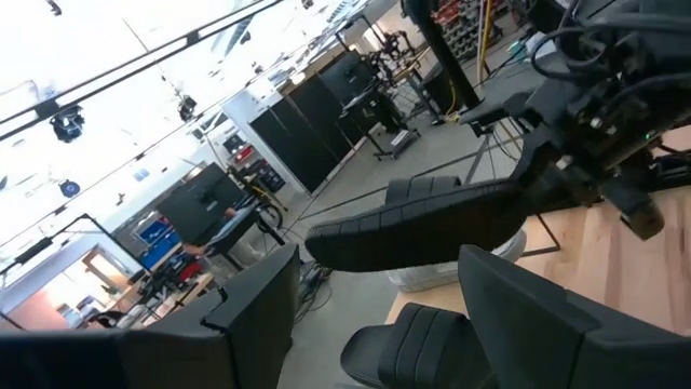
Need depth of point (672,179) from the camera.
Roughly 58.8 centimeters.
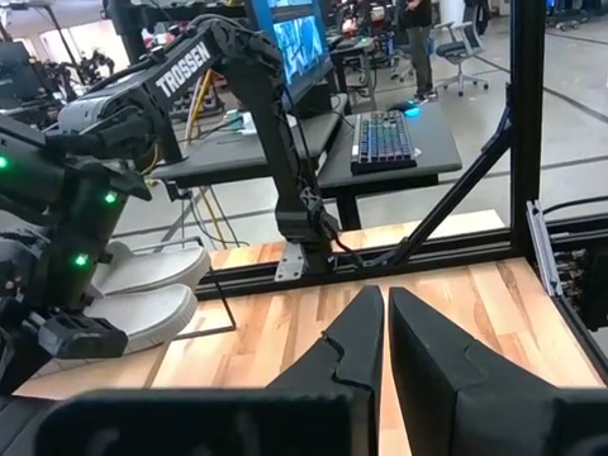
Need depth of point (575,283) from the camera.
Roughly 68.6 centimeters.
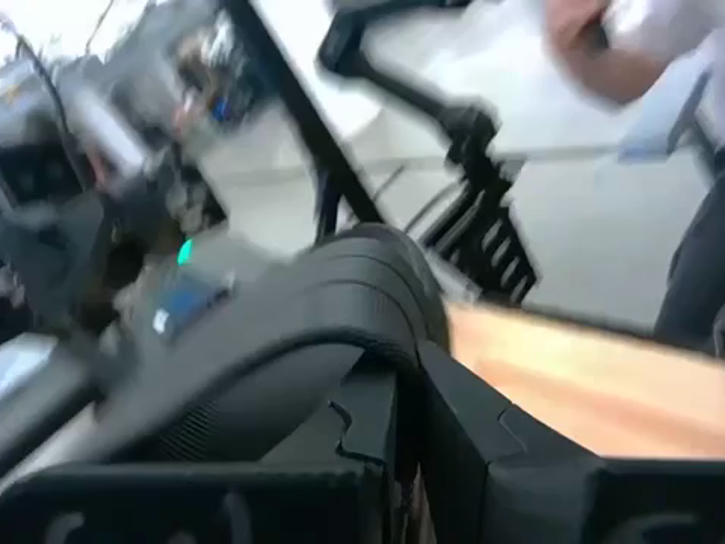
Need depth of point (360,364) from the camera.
Roughly 8.9 centimeters.
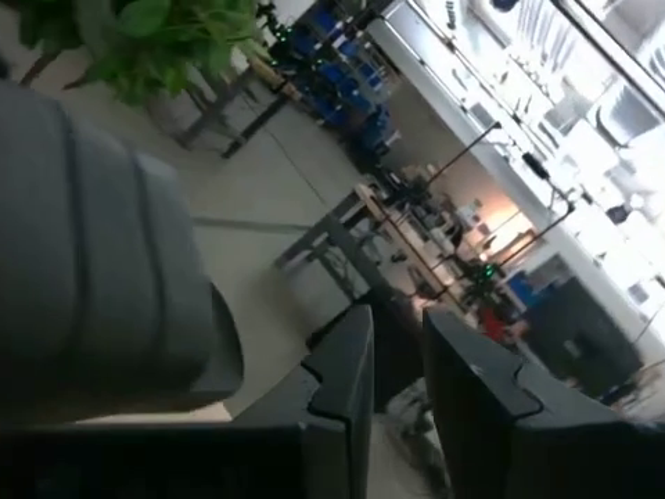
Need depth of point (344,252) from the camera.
Roughly 314.6 centimeters.
